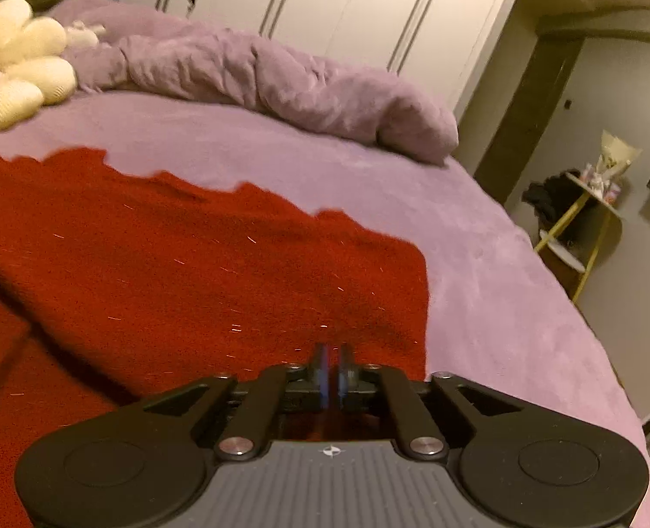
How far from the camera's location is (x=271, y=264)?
19.4cm

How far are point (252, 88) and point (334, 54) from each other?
1.314m

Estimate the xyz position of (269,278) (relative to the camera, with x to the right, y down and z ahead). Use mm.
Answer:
(-32, 8, 186)

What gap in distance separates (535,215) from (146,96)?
207.1 centimetres

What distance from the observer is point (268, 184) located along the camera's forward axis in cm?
35.9

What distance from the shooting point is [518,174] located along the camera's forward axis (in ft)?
8.303

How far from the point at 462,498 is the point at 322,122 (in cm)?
69.6

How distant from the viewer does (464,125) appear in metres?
3.148

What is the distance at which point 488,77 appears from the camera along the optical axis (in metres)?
2.801

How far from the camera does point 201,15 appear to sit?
57.65 inches

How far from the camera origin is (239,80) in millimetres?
627

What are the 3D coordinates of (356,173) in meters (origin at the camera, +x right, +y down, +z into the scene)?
(0.049, -0.141, 0.488)

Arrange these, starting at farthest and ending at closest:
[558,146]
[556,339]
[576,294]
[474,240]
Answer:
[558,146] → [576,294] → [474,240] → [556,339]

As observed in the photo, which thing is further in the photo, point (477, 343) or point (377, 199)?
point (377, 199)

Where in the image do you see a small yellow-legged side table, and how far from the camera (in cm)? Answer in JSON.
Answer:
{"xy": [571, 214], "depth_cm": 139.1}

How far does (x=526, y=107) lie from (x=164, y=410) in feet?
11.955

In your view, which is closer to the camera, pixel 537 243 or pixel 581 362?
pixel 581 362

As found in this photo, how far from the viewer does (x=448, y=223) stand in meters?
0.437
